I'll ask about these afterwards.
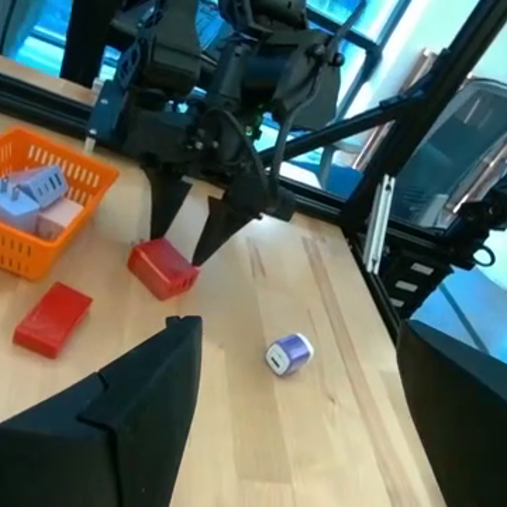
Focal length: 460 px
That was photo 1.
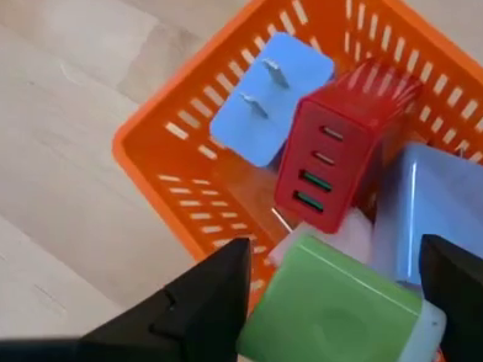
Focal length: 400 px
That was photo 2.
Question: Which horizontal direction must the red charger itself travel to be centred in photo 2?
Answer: left

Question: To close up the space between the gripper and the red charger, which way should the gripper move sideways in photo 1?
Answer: left

